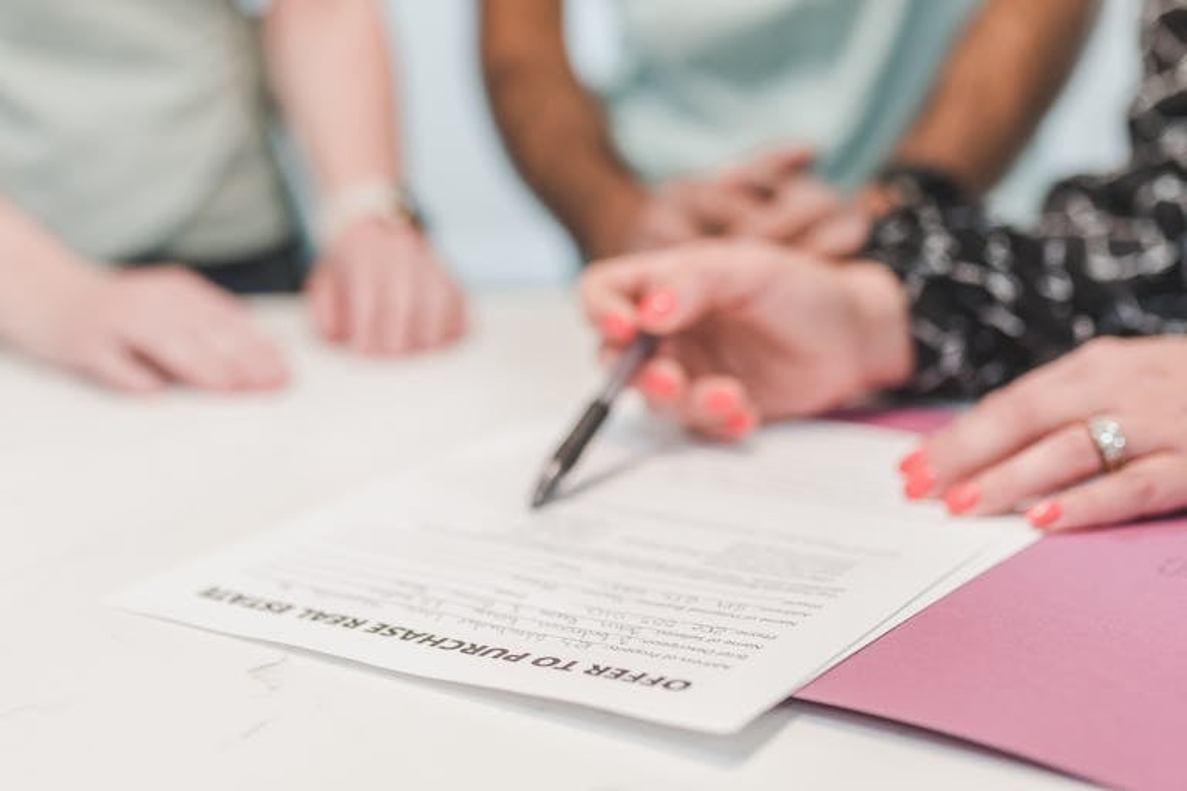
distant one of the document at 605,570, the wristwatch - the wristwatch
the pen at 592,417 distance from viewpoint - 81.6 cm
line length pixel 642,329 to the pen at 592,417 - 5.3 cm
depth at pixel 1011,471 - 75.0 cm
